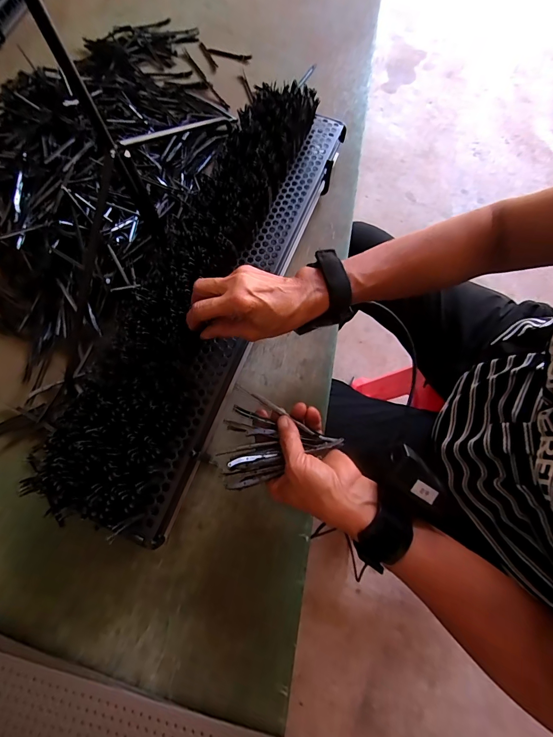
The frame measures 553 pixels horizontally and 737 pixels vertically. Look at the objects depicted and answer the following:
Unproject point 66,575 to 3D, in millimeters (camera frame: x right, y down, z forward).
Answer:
(-238, 228, 411)

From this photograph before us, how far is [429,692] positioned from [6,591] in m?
0.924

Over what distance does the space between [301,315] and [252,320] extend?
5.0 cm

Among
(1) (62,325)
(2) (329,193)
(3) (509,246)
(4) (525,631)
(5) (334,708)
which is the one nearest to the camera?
(4) (525,631)

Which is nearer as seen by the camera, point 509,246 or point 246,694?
point 509,246

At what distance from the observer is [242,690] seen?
0.383 m

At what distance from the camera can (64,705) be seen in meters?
0.367

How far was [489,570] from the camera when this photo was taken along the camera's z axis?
1.067 ft

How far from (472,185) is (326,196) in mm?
985

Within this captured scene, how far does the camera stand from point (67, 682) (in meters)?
0.376

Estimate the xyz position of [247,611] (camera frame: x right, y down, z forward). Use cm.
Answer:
(-3.2, 25.1, 39.5)

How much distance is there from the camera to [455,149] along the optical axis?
123.2cm

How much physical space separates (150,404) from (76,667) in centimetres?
28.4

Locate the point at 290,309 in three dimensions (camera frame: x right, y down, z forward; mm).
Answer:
(13, -60, 331)

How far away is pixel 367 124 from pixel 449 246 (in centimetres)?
120.4

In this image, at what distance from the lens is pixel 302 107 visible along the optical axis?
0.435 meters

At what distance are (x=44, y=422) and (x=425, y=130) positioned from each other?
1519 mm

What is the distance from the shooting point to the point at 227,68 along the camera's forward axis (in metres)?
0.593

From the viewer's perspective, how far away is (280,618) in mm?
395

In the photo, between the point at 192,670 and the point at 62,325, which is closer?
the point at 192,670

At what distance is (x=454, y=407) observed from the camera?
44.1 cm

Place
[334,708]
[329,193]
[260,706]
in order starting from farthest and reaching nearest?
1. [334,708]
2. [329,193]
3. [260,706]

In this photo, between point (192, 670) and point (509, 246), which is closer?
point (509, 246)
